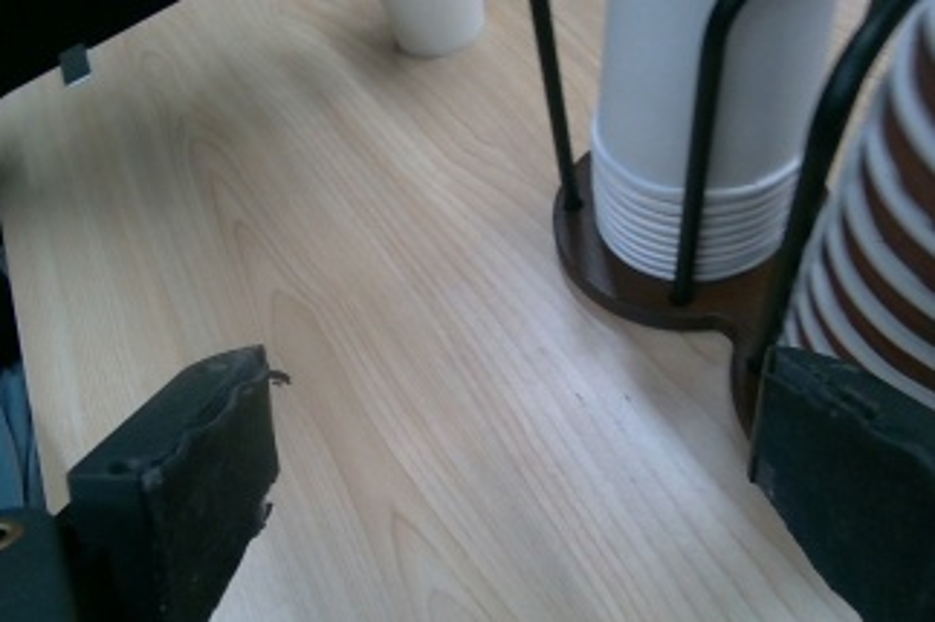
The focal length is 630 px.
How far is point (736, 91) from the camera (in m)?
0.17
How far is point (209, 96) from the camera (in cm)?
39.9
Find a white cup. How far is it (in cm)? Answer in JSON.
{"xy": [453, 33], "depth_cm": 35.8}
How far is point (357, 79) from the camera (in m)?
0.37
